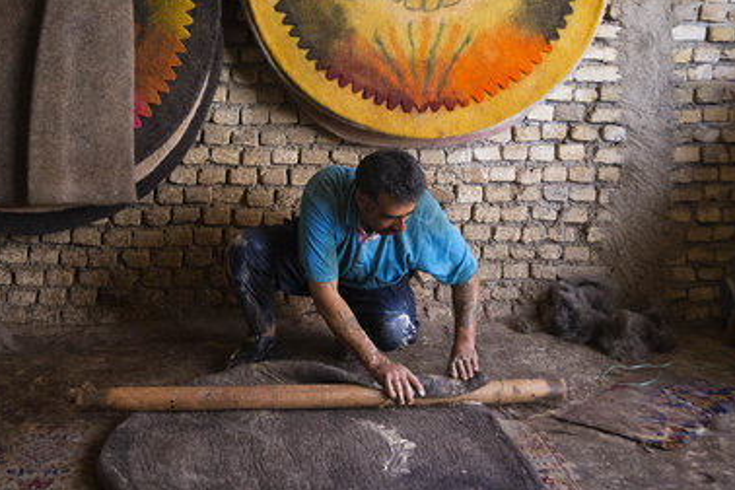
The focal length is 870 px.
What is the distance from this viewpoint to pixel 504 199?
398 centimetres

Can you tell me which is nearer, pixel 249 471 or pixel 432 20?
pixel 249 471

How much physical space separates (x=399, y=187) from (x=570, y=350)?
4.64 feet

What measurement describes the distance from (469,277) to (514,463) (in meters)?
0.78

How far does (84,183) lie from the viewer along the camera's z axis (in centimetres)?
352

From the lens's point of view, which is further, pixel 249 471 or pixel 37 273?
pixel 37 273

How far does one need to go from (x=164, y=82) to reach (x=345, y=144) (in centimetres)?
84

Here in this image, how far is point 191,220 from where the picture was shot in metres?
3.86

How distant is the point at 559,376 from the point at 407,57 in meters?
1.46

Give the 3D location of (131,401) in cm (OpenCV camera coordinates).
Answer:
(-77, 51, 283)

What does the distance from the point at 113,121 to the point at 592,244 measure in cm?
221

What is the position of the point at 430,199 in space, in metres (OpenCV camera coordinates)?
(0.23, -0.17, 3.13)

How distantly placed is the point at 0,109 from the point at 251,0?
3.69 feet

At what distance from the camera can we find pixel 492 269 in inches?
158

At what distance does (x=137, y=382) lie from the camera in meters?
3.25

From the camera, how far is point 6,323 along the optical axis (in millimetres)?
3824

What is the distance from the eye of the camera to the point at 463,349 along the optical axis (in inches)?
120

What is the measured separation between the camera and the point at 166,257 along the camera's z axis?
3871mm

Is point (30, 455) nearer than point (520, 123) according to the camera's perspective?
Yes

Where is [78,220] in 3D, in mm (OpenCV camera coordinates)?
(-1261, -106, 3733)

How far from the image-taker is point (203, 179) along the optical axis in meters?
3.84
